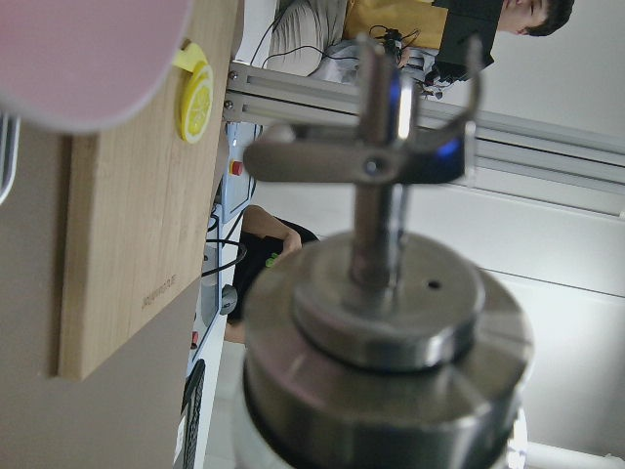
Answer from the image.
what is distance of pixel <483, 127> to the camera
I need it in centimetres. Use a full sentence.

Relative to the camera, pixel <483, 127> sits at a depth of 50.7 centimetres.

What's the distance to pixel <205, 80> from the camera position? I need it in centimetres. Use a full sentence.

From where the picture was taken, pixel <205, 80> is about 37.7 centimetres away.

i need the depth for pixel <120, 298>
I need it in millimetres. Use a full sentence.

The z-distance from the camera to pixel <120, 298> is 331 millimetres.

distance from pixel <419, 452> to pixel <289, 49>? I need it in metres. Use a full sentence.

Measured in 3D, the distance from pixel <419, 452> to pixel <289, 49> is 1.359 metres.

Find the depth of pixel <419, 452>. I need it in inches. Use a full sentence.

In camera coordinates, pixel <419, 452> has a depth of 4.5 inches.

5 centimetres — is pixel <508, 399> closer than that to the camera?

nope

